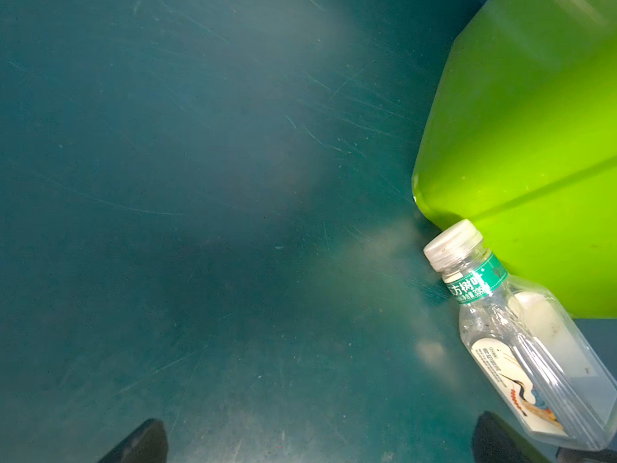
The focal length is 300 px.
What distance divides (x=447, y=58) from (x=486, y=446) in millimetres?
322

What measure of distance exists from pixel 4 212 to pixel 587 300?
0.36m

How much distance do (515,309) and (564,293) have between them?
0.229 feet

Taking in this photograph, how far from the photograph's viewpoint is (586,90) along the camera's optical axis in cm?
13.1

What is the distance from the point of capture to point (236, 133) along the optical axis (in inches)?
8.08

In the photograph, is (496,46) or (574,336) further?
(496,46)

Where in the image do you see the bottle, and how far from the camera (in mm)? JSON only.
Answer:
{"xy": [532, 346], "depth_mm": 175}

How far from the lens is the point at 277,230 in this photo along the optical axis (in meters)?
0.20

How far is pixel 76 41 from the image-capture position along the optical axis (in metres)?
0.18

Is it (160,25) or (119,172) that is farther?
(160,25)

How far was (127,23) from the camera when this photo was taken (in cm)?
19.6

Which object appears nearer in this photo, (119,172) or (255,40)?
(119,172)

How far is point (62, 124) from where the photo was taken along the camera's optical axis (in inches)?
6.70

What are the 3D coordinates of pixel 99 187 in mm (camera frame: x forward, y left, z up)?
(169, 113, 22)

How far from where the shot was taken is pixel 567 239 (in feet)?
0.60

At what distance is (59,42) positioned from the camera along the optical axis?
180 mm

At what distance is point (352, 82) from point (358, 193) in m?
0.09

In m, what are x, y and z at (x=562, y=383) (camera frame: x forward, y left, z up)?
(0.167, -0.146, -0.082)
